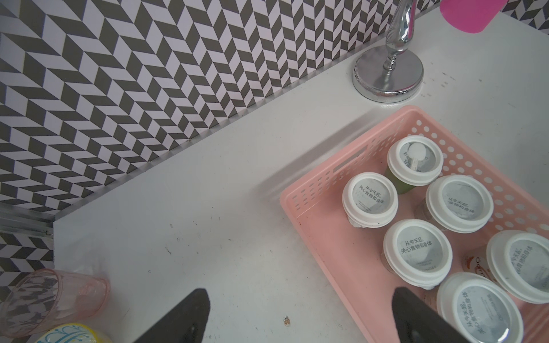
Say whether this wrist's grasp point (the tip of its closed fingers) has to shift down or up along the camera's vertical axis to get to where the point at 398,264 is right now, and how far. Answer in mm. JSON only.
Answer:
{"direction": "down", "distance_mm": 40}

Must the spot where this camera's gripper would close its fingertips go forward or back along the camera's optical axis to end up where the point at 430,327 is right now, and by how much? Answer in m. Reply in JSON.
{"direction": "back", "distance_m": 0.030}

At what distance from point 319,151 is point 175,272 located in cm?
32.6

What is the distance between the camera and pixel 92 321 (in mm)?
299

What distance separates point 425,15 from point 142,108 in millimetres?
712

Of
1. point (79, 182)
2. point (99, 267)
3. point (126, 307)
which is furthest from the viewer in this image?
point (79, 182)

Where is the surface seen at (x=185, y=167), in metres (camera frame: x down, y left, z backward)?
(-0.028, 0.214, -0.400)

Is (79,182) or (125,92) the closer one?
(125,92)

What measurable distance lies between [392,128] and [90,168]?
56.6 centimetres

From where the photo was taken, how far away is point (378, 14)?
18.29 inches

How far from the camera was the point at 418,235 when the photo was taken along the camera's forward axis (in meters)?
0.238

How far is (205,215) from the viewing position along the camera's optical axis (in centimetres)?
35.4

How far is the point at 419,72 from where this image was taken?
1.351ft

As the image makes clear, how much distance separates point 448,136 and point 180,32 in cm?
43.3

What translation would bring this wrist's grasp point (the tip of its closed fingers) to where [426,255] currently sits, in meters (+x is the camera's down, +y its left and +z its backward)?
(0.031, -0.164, -0.132)

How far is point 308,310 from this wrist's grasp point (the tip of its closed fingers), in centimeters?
22.3

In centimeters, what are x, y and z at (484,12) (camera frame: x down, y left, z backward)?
(-25.5, -31.2, -30.7)

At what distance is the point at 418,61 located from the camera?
42.3cm

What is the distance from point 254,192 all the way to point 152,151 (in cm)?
25.4

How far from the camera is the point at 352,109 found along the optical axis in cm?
41.8

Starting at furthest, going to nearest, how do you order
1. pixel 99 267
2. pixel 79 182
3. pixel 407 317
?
1. pixel 79 182
2. pixel 99 267
3. pixel 407 317

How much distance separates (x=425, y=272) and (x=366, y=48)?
492 mm

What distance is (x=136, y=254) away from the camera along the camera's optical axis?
1.105 feet

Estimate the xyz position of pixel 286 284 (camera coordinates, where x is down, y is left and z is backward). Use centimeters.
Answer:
(14.7, 0.2, -29.3)

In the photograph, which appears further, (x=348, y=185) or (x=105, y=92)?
(x=105, y=92)

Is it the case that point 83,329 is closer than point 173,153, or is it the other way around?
point 83,329

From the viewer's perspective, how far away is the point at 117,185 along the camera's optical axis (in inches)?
16.49
